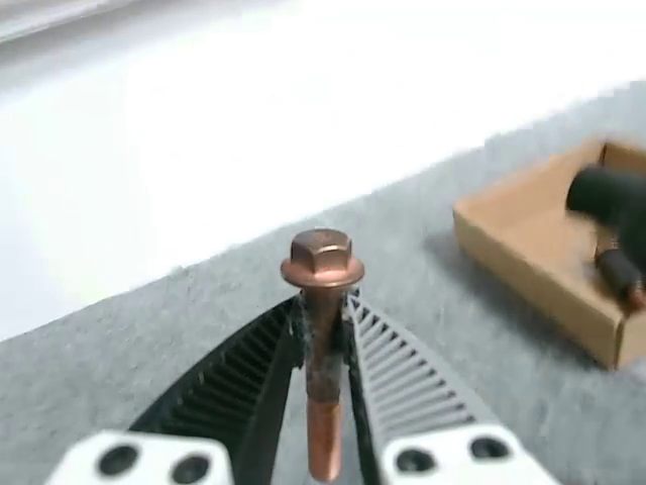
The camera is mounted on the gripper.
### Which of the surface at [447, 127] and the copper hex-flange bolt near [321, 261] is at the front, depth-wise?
The copper hex-flange bolt near [321, 261].

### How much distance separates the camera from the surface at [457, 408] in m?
Approximately 0.088 m.

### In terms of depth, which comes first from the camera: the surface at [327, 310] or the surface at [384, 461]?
The surface at [384, 461].

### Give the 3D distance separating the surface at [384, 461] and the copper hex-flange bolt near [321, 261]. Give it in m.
Approximately 0.060 m.

